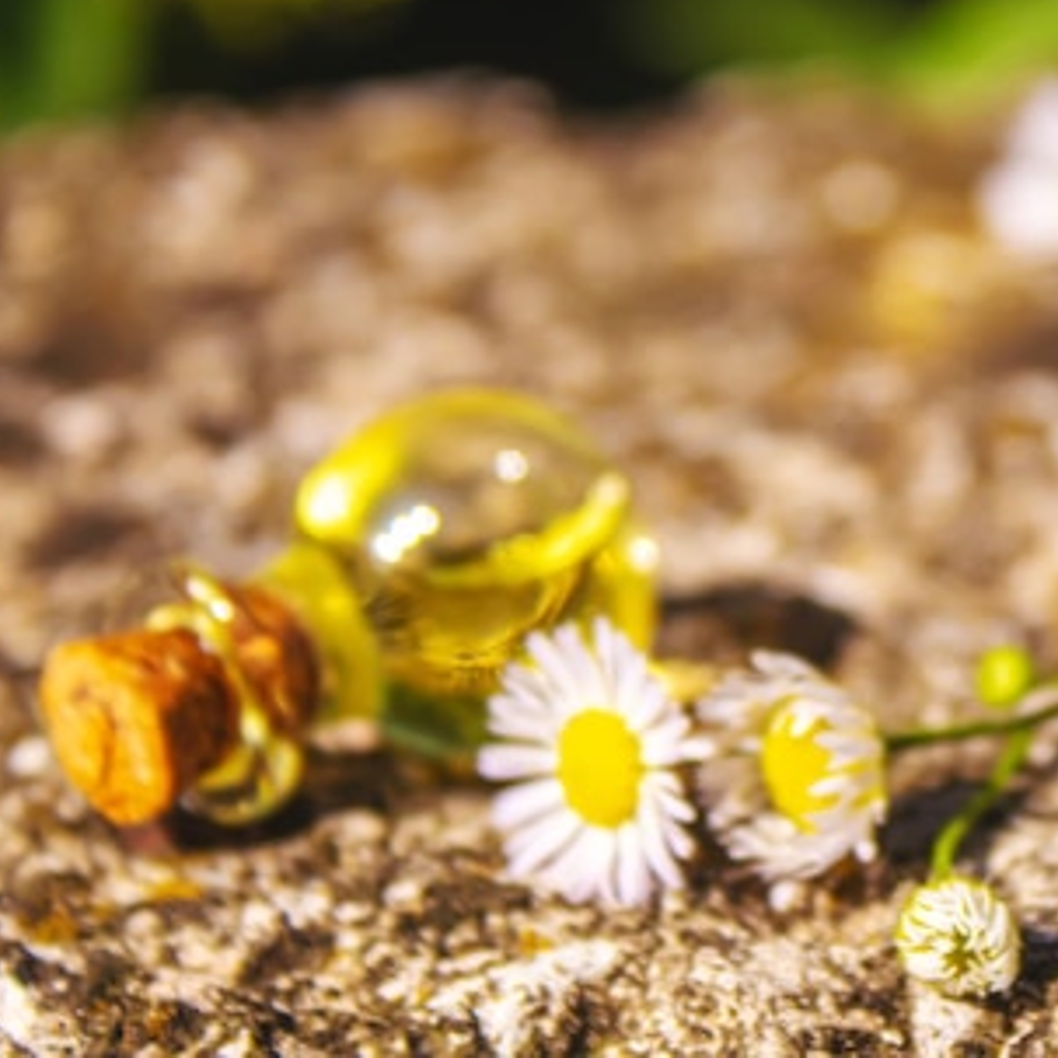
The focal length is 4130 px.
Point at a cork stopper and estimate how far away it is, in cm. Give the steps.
Pixel: (186, 707)
Endpoints: (54, 748), (316, 661)
Apparent span = sqrt((316 - 54)^2 + (748 - 661)^2) = 276 px
Actual span ≈ 1.3 cm
Distance = focal length * actual span / apparent span = 4130 * 1.3 / 276 = 19.5 cm
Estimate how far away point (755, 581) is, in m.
0.22
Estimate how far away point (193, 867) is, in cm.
19.5
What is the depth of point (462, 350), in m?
0.26
